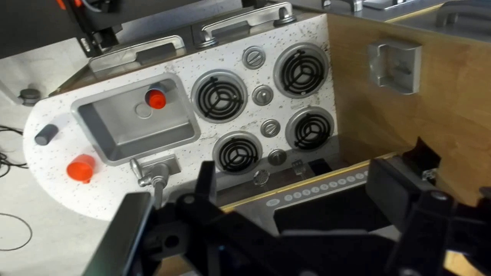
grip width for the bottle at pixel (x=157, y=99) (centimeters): 4.5
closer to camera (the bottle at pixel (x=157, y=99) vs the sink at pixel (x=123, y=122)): bottle
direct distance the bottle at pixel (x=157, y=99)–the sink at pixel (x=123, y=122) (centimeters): 17.0
